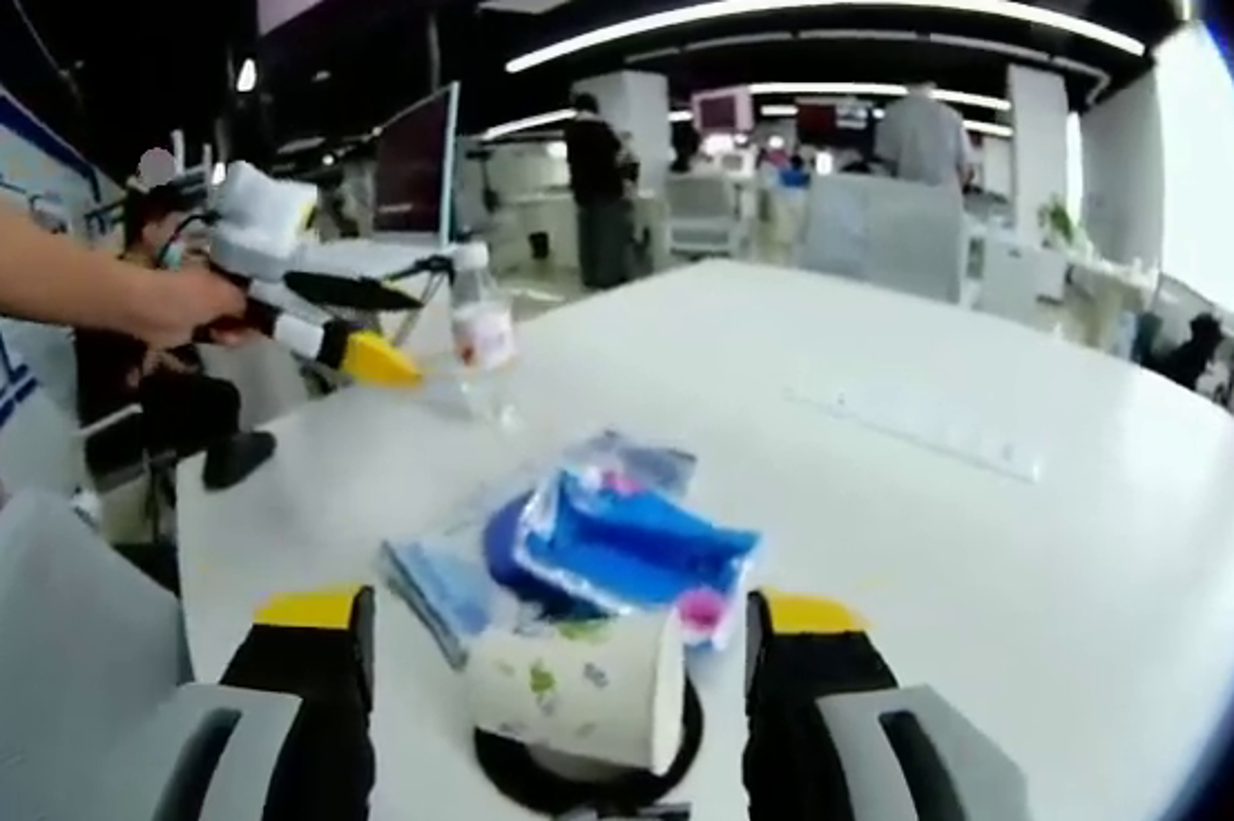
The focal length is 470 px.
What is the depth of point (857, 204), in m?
1.00
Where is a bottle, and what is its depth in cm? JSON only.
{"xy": [483, 337], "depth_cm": 43.8}
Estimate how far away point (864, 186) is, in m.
0.98
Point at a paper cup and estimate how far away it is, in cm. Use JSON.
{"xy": [592, 690], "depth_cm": 14.3}
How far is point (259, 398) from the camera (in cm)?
158.9
